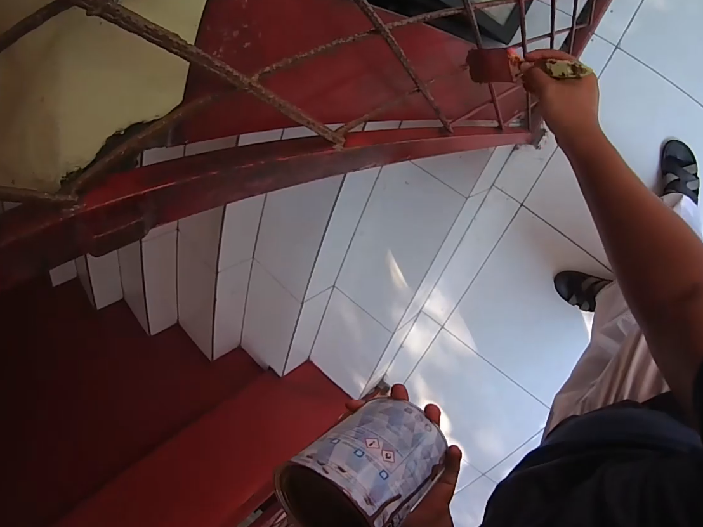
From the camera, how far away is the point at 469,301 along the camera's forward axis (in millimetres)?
1374

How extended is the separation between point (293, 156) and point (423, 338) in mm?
1327

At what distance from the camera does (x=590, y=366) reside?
0.634m

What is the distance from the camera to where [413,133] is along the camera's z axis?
1.702 feet

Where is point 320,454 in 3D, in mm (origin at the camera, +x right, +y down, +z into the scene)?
(-27, 138, 261)

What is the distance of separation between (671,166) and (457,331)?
0.974 meters

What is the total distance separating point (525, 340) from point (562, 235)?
41.6 centimetres

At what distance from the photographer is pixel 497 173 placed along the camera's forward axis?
1.155 meters

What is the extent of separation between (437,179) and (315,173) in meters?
0.819

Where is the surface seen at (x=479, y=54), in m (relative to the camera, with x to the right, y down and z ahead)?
(0.161, -0.287, 0.457)

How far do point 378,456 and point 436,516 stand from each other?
14.6 cm

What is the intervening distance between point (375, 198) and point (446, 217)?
256mm

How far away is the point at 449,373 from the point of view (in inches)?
60.67

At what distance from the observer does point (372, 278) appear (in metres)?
1.385

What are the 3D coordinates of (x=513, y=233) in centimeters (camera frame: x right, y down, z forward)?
(52.0, -10.0, 118.8)

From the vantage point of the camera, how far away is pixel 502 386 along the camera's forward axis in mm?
1389

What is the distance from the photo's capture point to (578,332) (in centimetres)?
111.3

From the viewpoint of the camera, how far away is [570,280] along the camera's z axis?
108.5cm
